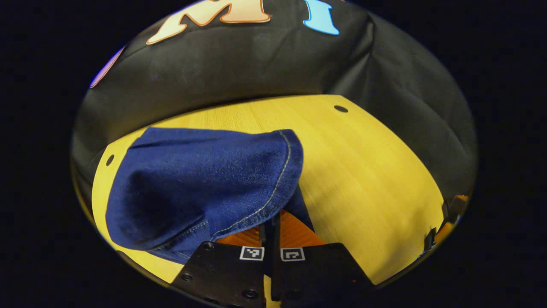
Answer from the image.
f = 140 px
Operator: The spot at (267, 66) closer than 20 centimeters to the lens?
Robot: no
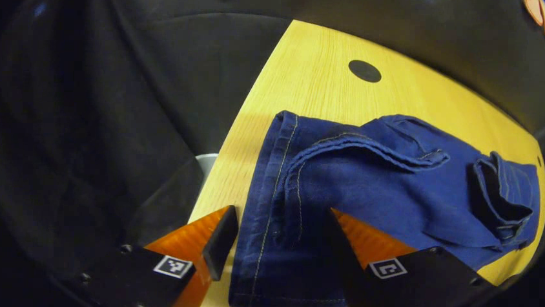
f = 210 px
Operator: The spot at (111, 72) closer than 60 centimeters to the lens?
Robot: yes
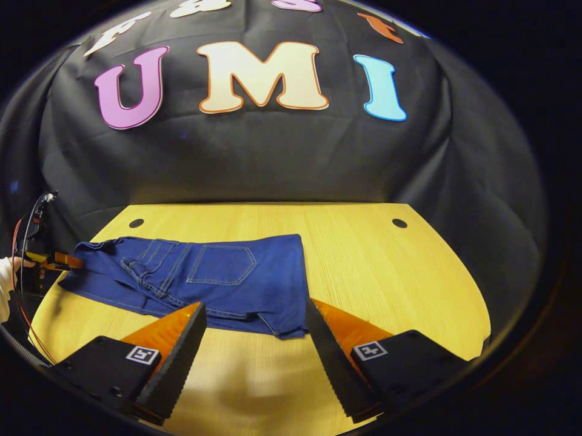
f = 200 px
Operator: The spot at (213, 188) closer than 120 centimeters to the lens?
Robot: yes
